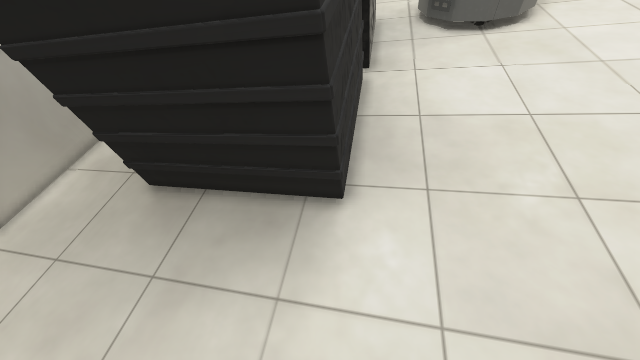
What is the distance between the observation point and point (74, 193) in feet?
2.561

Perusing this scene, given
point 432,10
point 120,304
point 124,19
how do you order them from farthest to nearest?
point 432,10 > point 120,304 > point 124,19

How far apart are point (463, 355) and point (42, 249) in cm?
100.2

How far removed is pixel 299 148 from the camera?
50.3cm

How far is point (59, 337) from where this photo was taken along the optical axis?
0.495 m

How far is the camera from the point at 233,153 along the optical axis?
1.823 ft

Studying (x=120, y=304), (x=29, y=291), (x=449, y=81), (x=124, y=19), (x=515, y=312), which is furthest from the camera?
(x=449, y=81)

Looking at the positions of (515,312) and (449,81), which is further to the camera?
(449,81)

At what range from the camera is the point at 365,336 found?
0.420 m

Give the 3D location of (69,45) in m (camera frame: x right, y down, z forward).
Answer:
(-0.421, -0.226, 0.412)

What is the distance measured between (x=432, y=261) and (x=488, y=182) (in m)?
0.257

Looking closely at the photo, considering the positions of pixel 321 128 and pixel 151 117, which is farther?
pixel 151 117

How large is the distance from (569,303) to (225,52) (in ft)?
2.264

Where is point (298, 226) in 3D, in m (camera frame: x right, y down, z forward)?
(-0.051, 0.110, 0.582)

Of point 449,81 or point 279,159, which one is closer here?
point 279,159

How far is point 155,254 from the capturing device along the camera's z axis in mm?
589

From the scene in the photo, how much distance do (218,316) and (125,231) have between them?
1.259 ft

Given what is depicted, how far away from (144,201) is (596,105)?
1325mm

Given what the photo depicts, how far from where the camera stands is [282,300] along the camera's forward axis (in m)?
0.478

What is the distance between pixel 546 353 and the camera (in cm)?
37.3

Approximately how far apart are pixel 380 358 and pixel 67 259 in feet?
2.531

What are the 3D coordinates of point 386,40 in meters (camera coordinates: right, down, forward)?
(0.322, -0.675, 1.185)

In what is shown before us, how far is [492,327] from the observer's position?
403 mm
